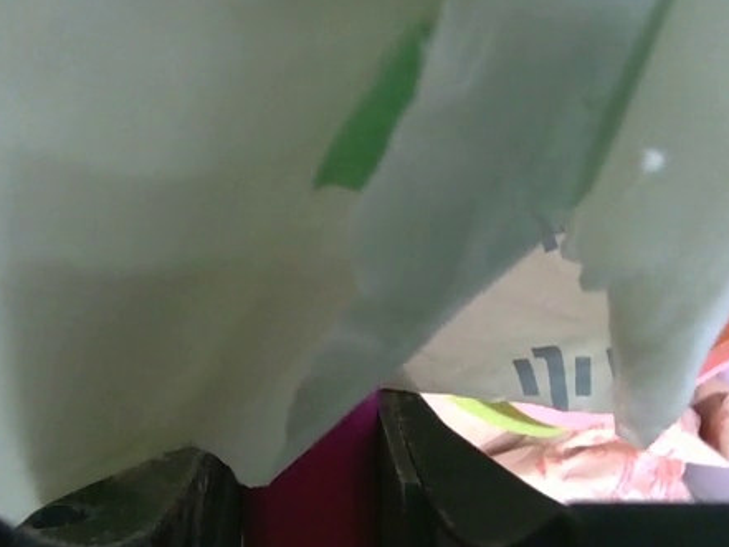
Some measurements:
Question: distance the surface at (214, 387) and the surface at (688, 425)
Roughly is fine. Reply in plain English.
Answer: The distance separating the surface at (214, 387) and the surface at (688, 425) is roughly 64cm.

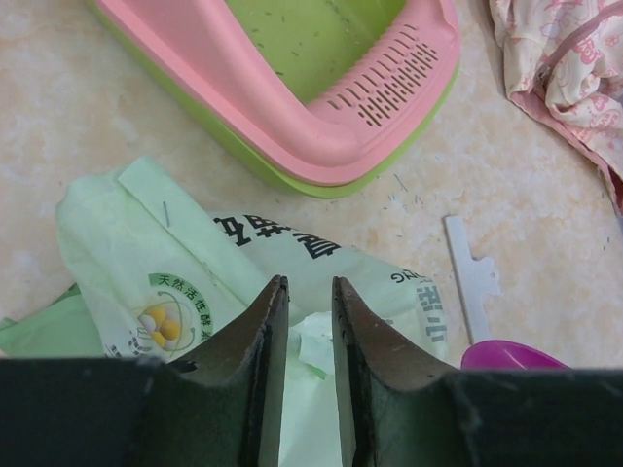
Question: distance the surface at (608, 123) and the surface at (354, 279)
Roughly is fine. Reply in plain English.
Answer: The distance separating the surface at (608, 123) and the surface at (354, 279) is roughly 57cm.

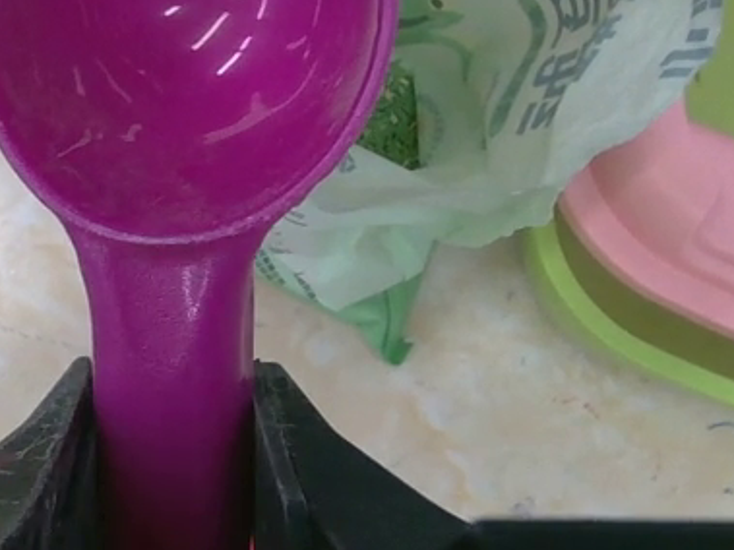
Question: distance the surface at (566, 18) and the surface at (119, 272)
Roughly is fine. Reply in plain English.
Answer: The distance separating the surface at (566, 18) and the surface at (119, 272) is roughly 21cm.

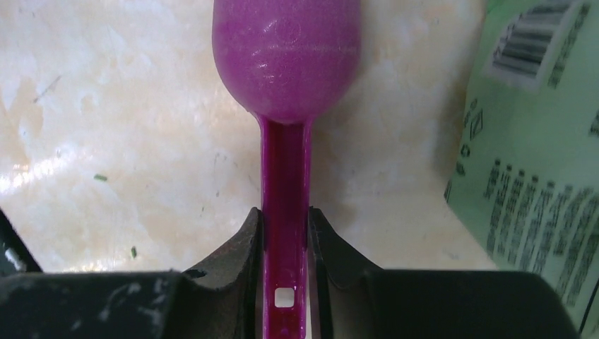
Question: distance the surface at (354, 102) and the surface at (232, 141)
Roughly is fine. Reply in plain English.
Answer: The distance separating the surface at (354, 102) and the surface at (232, 141) is roughly 6cm.

